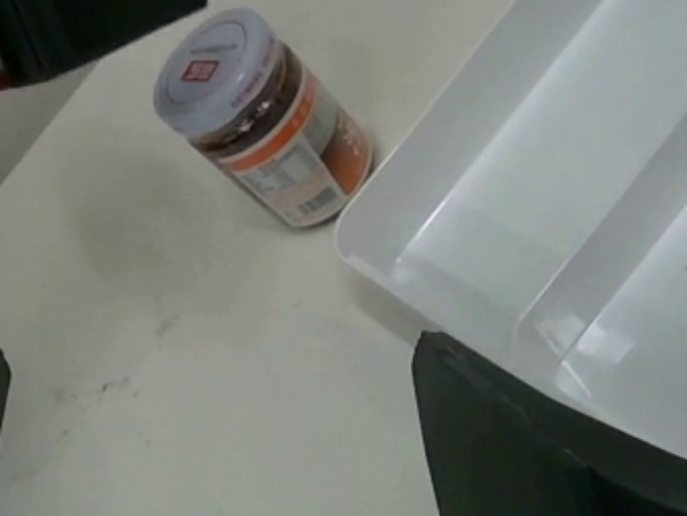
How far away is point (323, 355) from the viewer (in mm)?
349

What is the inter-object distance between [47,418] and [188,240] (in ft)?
0.421

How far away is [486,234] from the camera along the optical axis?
33.3 centimetres

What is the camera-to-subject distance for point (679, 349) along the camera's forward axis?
0.270m

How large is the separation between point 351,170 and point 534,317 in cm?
13.3

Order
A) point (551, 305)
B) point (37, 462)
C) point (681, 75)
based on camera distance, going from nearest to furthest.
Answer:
point (551, 305)
point (681, 75)
point (37, 462)

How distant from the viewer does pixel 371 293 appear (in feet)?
1.153

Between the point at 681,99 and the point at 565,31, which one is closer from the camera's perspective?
the point at 681,99

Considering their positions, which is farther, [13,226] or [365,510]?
[13,226]

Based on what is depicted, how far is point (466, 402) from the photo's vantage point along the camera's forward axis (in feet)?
0.394

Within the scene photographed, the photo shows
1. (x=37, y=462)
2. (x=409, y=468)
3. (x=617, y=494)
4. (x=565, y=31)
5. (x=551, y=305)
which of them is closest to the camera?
(x=617, y=494)

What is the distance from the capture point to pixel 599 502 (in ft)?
0.259

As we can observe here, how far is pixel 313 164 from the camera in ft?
1.159

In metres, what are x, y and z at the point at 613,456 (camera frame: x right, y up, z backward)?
(0.029, -0.022, -0.091)

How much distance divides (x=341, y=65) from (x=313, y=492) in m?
0.237

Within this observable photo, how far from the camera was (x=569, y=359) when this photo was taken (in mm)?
287

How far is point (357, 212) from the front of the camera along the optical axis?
1.057ft

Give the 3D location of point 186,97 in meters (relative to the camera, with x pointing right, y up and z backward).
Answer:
(-0.067, 0.068, -0.330)

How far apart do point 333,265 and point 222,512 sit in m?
0.121

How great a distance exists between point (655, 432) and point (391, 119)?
0.199m

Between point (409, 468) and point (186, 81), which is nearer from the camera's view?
point (409, 468)

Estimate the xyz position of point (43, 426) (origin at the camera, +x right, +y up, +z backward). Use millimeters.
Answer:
(-169, -95, -430)

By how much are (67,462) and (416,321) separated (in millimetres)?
205
